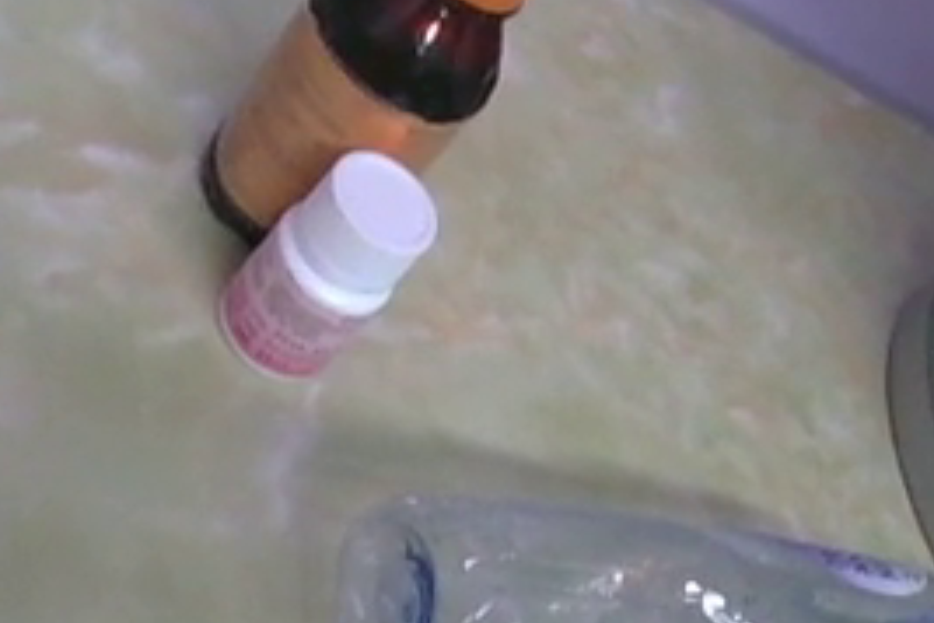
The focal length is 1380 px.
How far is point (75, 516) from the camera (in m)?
0.269
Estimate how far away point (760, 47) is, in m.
0.509
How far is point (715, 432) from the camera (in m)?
0.393
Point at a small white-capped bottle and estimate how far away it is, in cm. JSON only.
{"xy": [351, 239], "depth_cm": 27.5}
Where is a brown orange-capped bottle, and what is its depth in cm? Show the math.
Pixel: (390, 57)
Edge pixels: (310, 0), (477, 110)
Size in pixels = √((477 − 310)² + (110 − 0)²) = 200 px
Physical size ≈ 4.0 cm
Depth = focal length × physical size ÷ size in pixels = 1380 × 4.0 ÷ 200 = 27.6 cm
